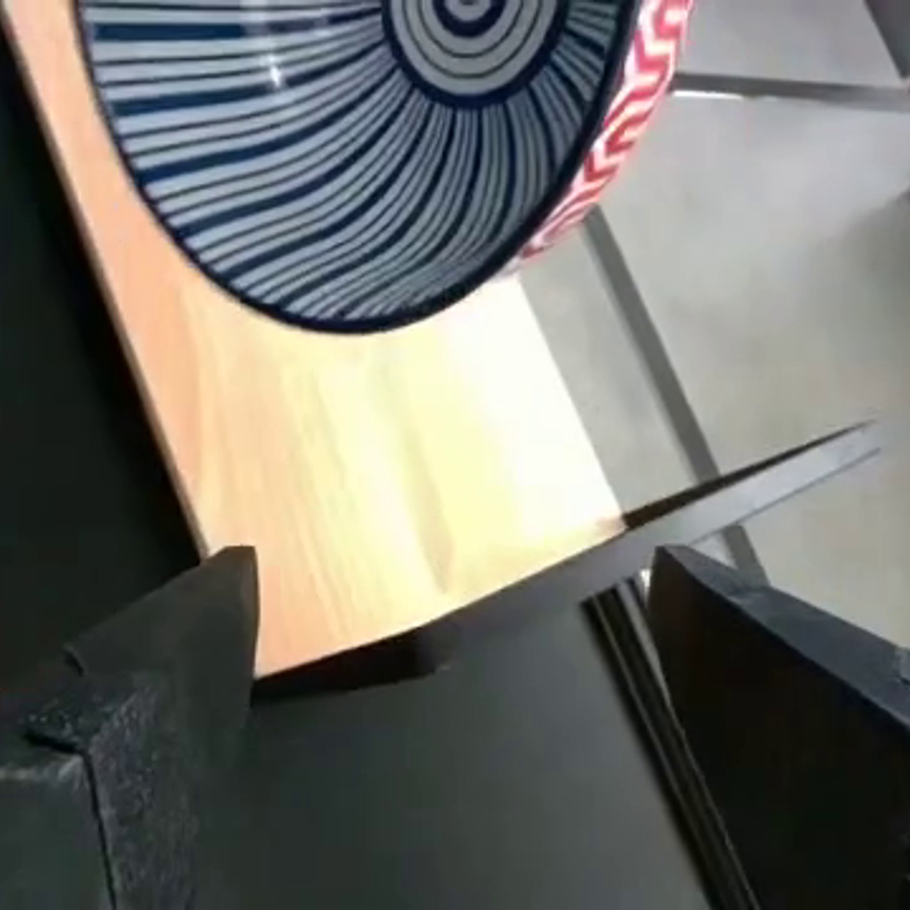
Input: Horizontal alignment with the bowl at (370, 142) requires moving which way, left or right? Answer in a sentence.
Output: Horizontally, the bowl at (370, 142) is offset from the gripper to the left.
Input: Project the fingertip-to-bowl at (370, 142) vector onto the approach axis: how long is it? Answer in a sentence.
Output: Moving straight along its axis, the tool tip reaches the level of the bowl at (370, 142) after 9.1 centimetres.
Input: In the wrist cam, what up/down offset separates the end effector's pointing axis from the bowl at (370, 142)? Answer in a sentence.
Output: In the end effector frame, the vertical misalignment between the approach axis and the bowl at (370, 142) is 5.6 centimetres up.
